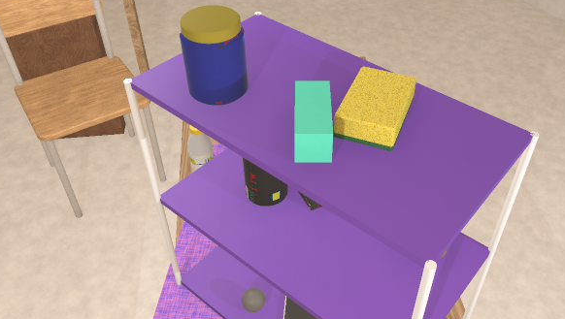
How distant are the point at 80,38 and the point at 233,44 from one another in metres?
1.974

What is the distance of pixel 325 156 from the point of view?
0.613m

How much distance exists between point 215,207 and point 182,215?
0.051 metres

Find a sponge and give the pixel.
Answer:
(375, 109)

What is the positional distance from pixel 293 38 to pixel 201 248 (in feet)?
1.666

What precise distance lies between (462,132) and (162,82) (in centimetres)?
39.8

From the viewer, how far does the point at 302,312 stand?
3.236 ft

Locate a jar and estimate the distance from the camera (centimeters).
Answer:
(214,54), 64.4 centimeters

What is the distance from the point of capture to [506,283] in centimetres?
206.8

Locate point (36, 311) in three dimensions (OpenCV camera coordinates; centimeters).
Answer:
(-89.0, 55.2, 205.9)

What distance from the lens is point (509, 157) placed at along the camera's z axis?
2.024 ft

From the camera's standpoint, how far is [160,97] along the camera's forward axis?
2.352 ft

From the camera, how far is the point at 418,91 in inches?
28.16

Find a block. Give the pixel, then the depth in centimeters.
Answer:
(313, 122), 60.4 centimeters

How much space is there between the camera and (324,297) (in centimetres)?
75.4

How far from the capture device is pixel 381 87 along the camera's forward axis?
66.5 cm

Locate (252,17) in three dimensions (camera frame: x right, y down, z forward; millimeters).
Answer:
(-47, -228, 870)

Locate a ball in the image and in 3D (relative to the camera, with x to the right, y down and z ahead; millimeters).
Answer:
(253,300), at (-50, 248, 973)
